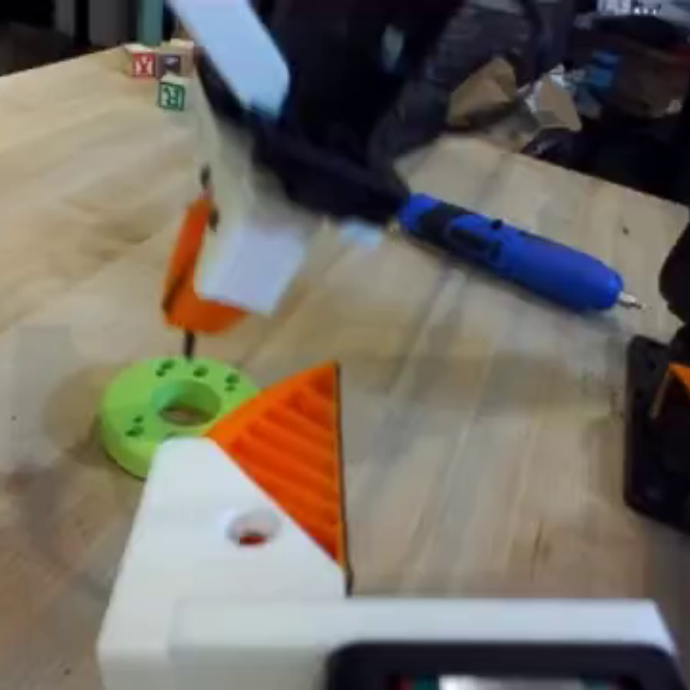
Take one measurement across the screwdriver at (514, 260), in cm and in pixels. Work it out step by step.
Real size ~ 4.5 cm
Opposite edges: (506, 281), (527, 232)
Size in pixels = sqrt((527 - 506)**2 + (281 - 232)**2) = 53 px
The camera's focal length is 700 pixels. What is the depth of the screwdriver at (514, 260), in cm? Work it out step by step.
Depth = focal length * real size / size in pixels = 700 * 4.5 / 53 = 59.4 cm
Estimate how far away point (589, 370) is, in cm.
52.9
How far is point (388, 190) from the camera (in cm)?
24.9
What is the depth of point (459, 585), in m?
0.345
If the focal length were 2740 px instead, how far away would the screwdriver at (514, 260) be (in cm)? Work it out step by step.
Depth = focal length * real size / size in pixels = 2740 * 4.5 / 53 = 232.6 cm
